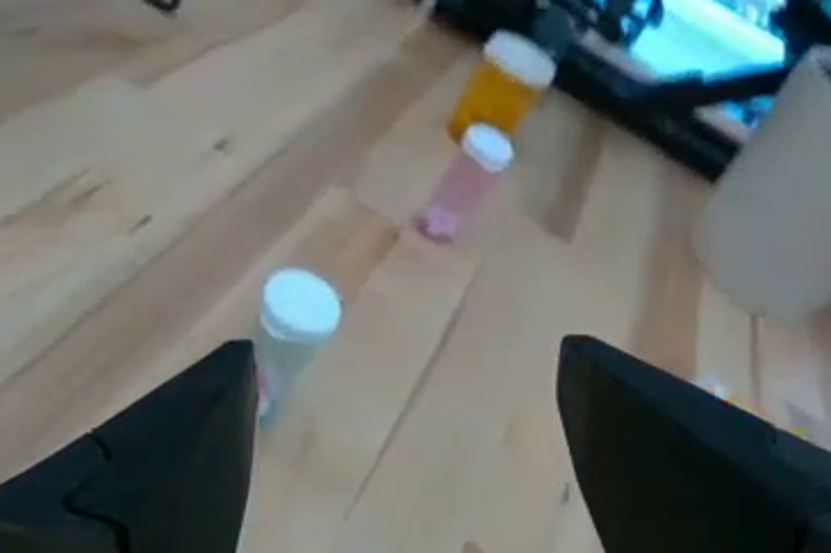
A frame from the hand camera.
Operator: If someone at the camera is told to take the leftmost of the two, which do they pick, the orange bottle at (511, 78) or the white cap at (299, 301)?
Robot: the white cap
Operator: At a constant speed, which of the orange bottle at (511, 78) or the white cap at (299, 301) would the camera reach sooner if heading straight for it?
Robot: the white cap
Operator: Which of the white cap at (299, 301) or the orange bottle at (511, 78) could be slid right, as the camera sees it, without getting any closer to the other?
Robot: the orange bottle
